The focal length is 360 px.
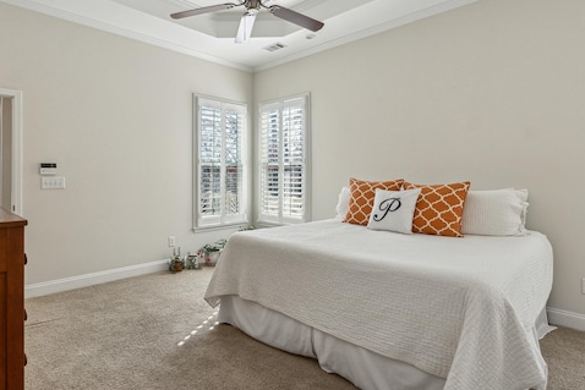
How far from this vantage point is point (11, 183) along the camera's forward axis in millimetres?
3090

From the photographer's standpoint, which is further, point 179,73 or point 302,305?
point 179,73

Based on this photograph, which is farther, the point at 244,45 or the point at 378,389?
the point at 244,45

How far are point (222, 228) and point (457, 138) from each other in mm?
3095

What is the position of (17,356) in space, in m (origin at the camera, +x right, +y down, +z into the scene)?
(-0.97, 0.57, 1.24)

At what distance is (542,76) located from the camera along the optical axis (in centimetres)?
308

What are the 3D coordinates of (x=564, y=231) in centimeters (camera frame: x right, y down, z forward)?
(210, 27, 306)

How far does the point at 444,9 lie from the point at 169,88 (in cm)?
313

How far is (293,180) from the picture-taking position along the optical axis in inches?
195

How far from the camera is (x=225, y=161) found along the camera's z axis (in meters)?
5.03

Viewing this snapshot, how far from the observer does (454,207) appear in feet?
9.95

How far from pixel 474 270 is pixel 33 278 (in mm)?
3617

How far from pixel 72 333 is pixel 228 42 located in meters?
3.43

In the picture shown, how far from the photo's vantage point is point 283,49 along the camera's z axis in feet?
15.0

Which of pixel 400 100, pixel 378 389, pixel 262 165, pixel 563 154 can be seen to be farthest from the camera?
pixel 262 165

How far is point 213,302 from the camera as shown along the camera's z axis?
283 centimetres

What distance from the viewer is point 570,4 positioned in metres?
2.93

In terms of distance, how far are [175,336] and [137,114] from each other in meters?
2.59

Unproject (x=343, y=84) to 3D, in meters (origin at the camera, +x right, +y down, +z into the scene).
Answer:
(0.60, -1.34, 4.36)

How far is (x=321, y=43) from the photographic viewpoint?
4.42m

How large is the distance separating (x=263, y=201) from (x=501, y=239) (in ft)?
10.4

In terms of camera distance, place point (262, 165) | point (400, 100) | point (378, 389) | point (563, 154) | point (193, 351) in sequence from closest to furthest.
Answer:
point (378, 389), point (193, 351), point (563, 154), point (400, 100), point (262, 165)

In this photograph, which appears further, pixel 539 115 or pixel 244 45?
pixel 244 45
